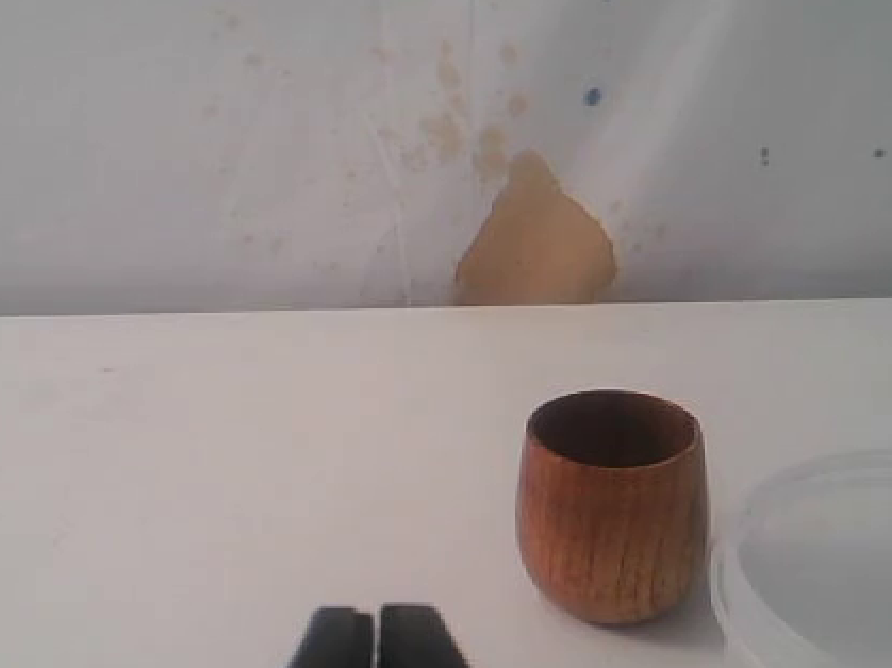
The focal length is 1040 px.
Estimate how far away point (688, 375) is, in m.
0.62
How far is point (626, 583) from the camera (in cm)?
40.3
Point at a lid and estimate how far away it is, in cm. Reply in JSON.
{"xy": [878, 575], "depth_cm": 43.9}
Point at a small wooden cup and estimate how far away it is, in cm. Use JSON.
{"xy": [612, 505], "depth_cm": 38.6}
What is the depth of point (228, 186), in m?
0.74
